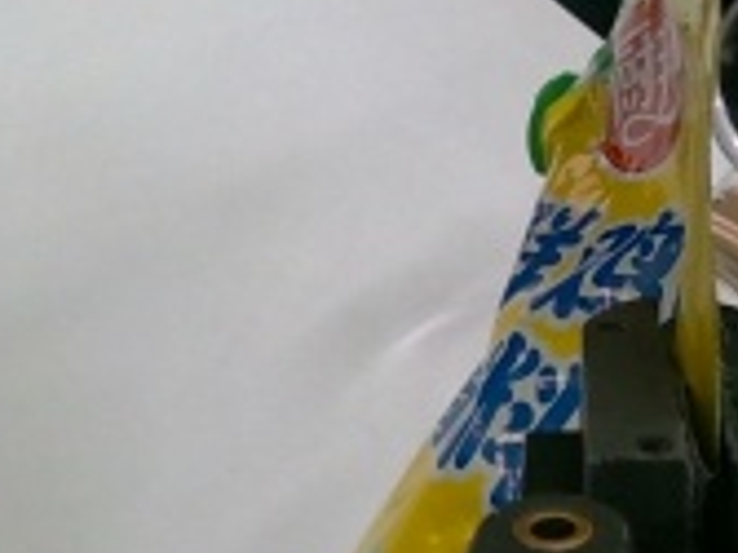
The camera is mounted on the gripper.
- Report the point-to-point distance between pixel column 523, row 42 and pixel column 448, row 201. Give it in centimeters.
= 14.0
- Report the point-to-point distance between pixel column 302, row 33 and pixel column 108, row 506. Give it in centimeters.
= 24.3
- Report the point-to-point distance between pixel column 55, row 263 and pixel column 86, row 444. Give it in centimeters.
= 6.6
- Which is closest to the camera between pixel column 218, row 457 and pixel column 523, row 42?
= pixel column 218, row 457
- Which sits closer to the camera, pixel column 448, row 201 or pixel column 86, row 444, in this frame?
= pixel column 86, row 444
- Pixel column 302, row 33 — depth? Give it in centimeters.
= 44.9
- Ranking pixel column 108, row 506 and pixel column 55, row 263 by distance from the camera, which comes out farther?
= pixel column 55, row 263
